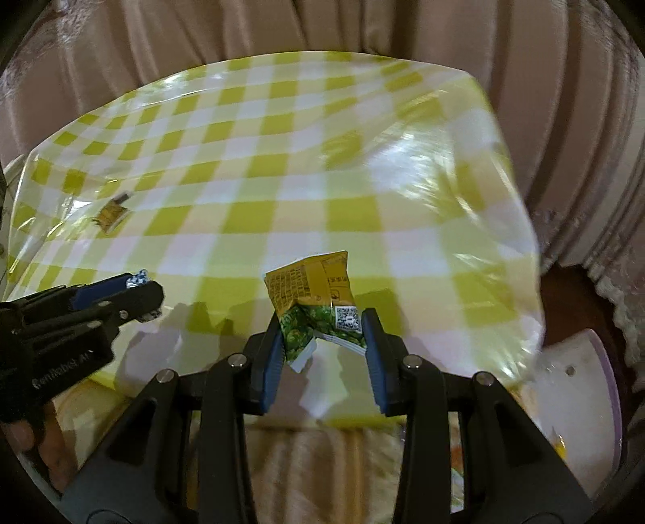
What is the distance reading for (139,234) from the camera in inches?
9.72

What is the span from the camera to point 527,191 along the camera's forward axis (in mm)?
524

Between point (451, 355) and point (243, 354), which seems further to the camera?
point (451, 355)

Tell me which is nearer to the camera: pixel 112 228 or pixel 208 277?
pixel 208 277

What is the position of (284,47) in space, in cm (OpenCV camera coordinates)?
(-9.1, -46.3, 41.2)

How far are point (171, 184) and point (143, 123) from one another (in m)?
0.28

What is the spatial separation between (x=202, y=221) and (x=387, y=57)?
0.51 metres

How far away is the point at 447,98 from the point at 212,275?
1.048 feet

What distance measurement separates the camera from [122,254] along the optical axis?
0.735ft

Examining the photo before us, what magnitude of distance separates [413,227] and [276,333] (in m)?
0.19

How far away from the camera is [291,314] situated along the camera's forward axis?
0.11m

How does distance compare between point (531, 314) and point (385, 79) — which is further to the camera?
point (385, 79)

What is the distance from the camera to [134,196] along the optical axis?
31.0 centimetres

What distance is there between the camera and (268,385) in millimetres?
75

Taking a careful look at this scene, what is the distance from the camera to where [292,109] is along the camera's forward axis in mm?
392

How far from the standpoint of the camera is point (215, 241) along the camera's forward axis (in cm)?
23.6

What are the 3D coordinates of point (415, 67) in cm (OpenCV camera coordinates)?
(15.0, -30.9, 30.7)

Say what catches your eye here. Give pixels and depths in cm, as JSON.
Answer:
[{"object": "yellow-and-green snack packet", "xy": [318, 298], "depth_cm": 11.0}]
